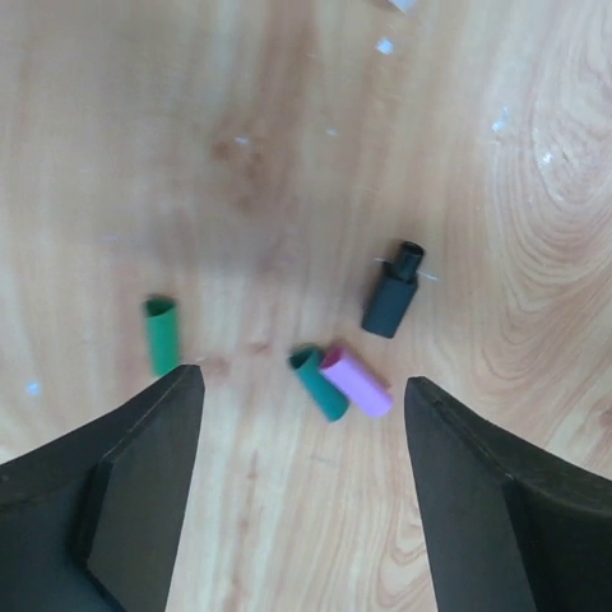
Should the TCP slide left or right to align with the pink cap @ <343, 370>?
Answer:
Right, no doubt.
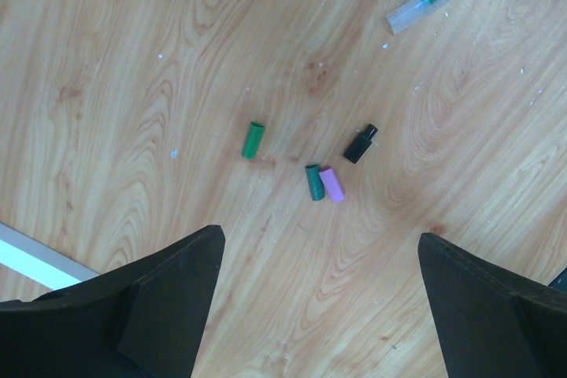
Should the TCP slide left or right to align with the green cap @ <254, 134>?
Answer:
Left, no doubt.
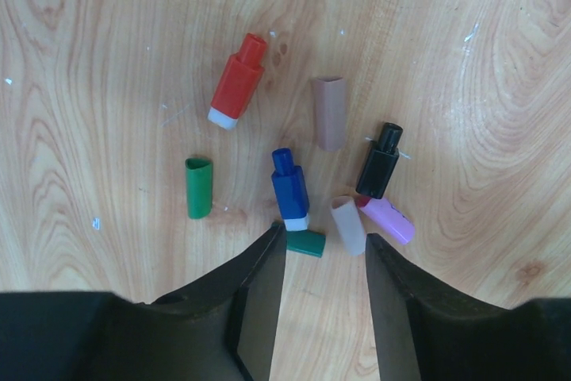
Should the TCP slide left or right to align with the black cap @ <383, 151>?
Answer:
Right, no doubt.
